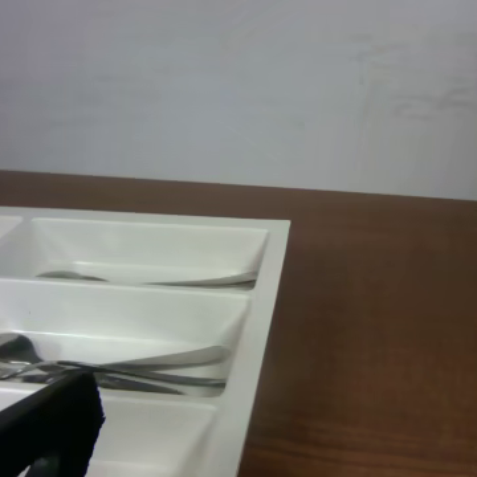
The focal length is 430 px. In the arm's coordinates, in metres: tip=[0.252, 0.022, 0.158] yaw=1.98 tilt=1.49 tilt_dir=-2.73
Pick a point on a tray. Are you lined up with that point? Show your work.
Tray: at (162, 443)
Where the gripper would land, going straight down: below the image
Gap right in the image ≈ -0.079 m
Gap up in the image ≈ 0.094 m
Image right, in the arm's axes = (cos(yaw), sin(yaw)) = (cos(1.98), sin(1.98)) = (-0.398, 0.917)
Image up, in the arm's axes = (-sin(yaw), cos(yaw)) = (-0.917, -0.398)
Move = gap right × image right + gap up × image up = -0.079 × (-0.398, 0.917) + 0.094 × (-0.917, -0.398) = (-0.055, -0.110) m
New position = tip + move = (0.252, 0.022) + (-0.055, -0.110) = (0.197, -0.088) m
Length of the move = √((-0.055)² + (-0.110)²) = 0.123 m
Lined up (within 0.02 m)? 0.123 ≥ 0.02, so no
